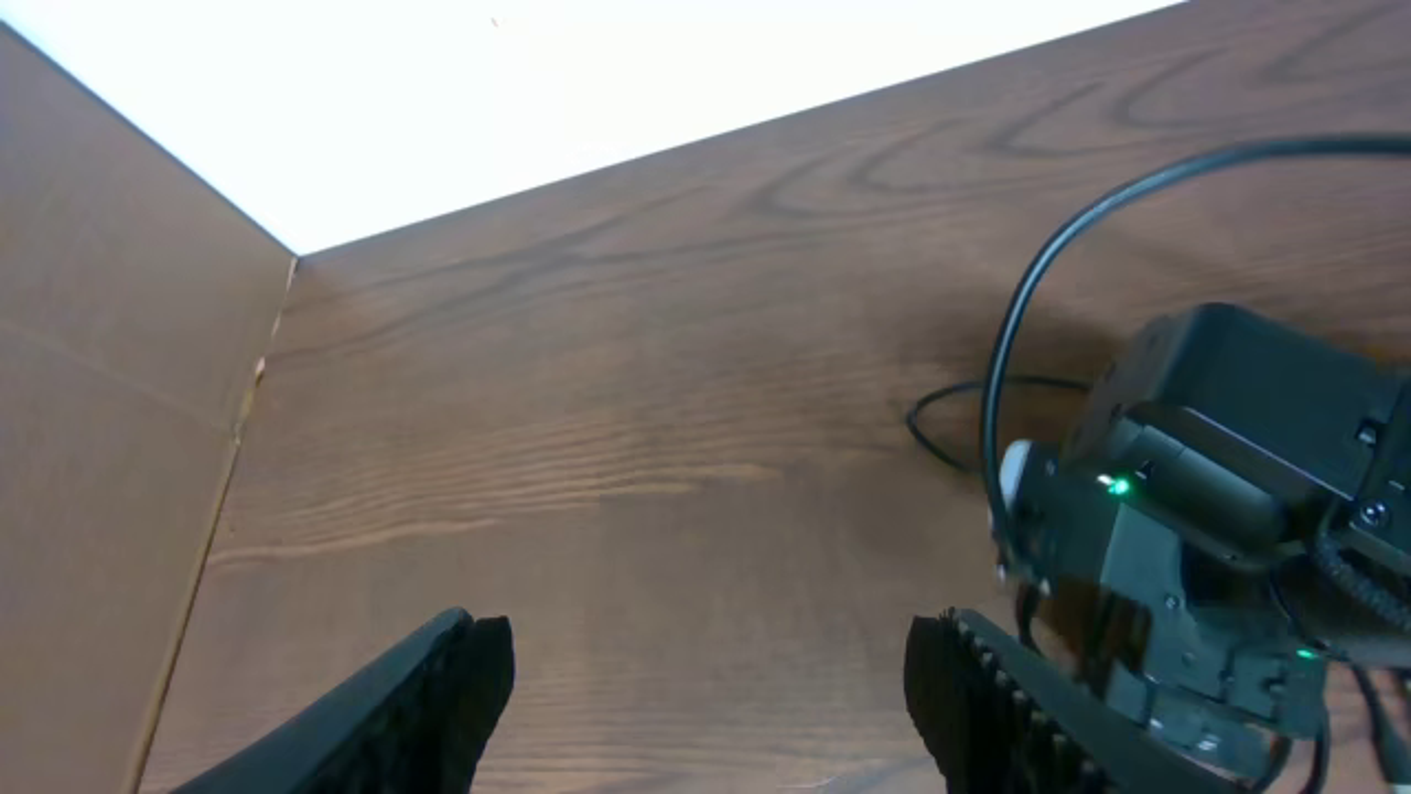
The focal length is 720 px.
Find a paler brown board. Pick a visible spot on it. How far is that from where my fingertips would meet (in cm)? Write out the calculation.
Where the fingertips would meet: at (703, 651), depth ≈ 9.5 cm
Paler brown board: at (144, 274), depth ≈ 62.4 cm
Ahead = object depth − fingertip depth = 62.4 − 9.5 = 52.9 cm
Right of the fingertips ≈ -49.8 cm
Down from the fingertips ≈ -14.2 cm
Total distance = √(ahead² + right² + down²) = √(52.9² + (-49.8)² + (-14.2)²) = 74.0 cm
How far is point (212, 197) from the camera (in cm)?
70.4
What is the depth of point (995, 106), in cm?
59.5
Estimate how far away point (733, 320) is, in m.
0.573
